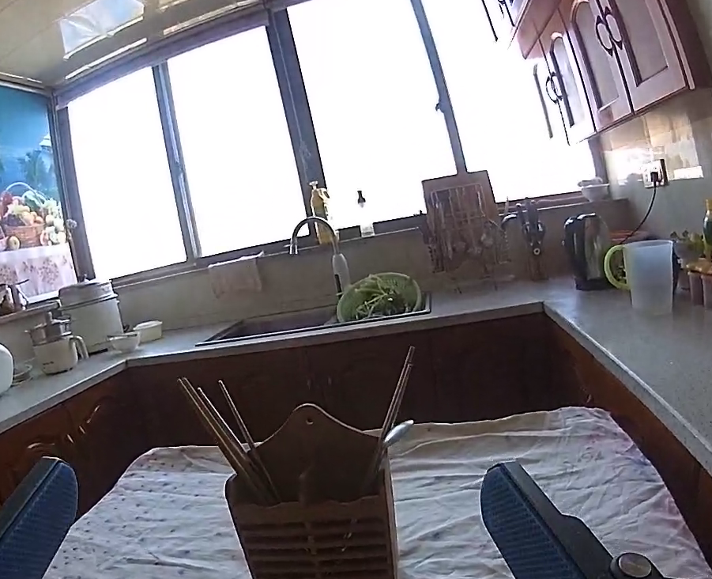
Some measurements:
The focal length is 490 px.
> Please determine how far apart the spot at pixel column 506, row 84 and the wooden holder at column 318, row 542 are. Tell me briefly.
Estimated: 2.12 m.
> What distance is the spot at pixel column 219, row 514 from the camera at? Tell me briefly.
Around 0.60 m.
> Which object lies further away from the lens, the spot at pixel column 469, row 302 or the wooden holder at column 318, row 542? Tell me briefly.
Farther: the spot at pixel column 469, row 302
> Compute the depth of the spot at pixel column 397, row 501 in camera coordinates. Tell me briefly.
Estimated at 0.58 m.
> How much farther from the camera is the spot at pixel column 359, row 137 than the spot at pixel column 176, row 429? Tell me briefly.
Approximately 0.52 m.
